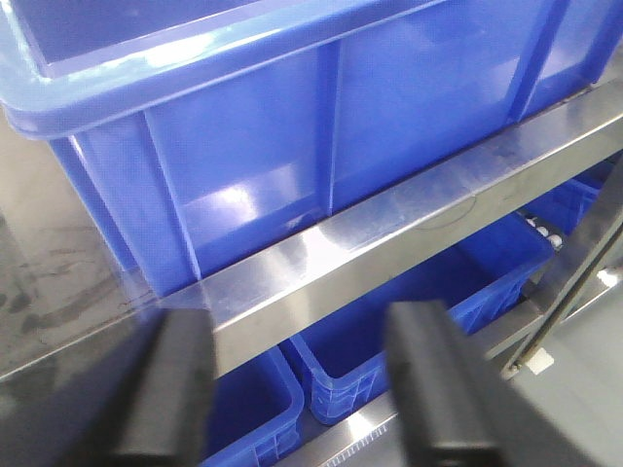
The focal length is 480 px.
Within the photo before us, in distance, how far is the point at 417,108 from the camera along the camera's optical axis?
31.7cm

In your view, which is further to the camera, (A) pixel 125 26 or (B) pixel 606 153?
(A) pixel 125 26

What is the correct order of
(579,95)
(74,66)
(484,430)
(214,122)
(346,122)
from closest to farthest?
1. (484,430)
2. (214,122)
3. (346,122)
4. (579,95)
5. (74,66)

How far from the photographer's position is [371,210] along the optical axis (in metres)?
0.337

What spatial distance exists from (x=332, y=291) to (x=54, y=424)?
0.261 meters

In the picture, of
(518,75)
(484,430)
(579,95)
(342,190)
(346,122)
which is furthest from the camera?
(579,95)

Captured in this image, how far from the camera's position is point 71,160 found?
234mm

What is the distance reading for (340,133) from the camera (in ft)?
0.945

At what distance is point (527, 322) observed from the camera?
33.22 inches

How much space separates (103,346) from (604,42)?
448 millimetres

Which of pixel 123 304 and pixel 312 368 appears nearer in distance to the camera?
pixel 123 304

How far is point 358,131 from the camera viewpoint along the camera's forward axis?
0.975 ft

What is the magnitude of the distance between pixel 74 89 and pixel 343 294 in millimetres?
220

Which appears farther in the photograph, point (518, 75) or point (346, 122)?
point (518, 75)

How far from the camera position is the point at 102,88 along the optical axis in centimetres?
18.2

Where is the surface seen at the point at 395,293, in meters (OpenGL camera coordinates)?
(0.175, -0.147, -0.876)

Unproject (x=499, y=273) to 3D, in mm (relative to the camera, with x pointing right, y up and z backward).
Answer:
(351, -107, -846)

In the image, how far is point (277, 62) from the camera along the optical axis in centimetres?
23.2

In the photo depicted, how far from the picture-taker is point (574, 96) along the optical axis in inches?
16.78

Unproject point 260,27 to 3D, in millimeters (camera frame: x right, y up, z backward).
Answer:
(-17, 79, -206)

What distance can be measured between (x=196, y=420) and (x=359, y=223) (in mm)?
246

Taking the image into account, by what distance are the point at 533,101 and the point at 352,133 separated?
19.5 centimetres

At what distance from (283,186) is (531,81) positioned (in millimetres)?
217
